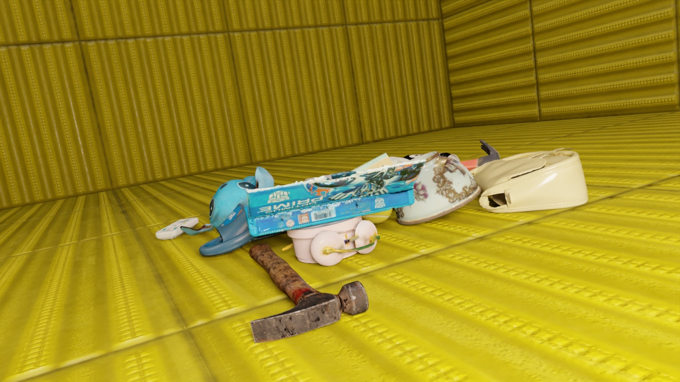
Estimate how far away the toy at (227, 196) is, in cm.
109.4
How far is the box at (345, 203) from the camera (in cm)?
68.9
